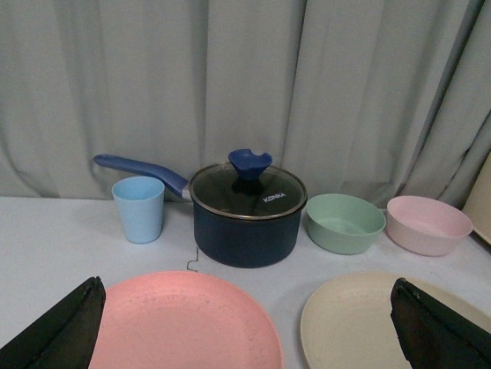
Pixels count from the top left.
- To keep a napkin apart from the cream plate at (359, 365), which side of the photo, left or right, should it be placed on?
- Left
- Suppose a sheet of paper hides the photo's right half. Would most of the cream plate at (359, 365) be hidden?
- Yes
